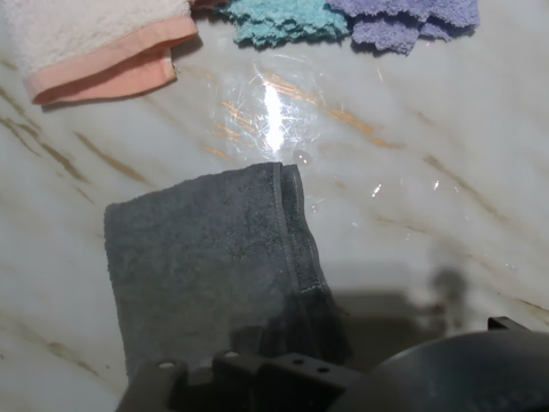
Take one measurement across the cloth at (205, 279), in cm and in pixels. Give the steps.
True span: about 16.0 cm
Endpoints: (115, 296), (317, 260)
Span in pixels = sqrt((317 - 115)^2 + (296 - 260)^2) = 205 px
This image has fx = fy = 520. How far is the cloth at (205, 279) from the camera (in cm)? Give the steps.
Depth = focal length * true span / span in pixels = 520 * 16.0 / 205 = 40.6 cm
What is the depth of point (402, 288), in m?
0.431
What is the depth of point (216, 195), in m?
0.391
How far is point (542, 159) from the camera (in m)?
0.427
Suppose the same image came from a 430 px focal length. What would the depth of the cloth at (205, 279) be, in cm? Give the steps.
Depth = focal length * true span / span in pixels = 430 * 16.0 / 205 = 33.6 cm
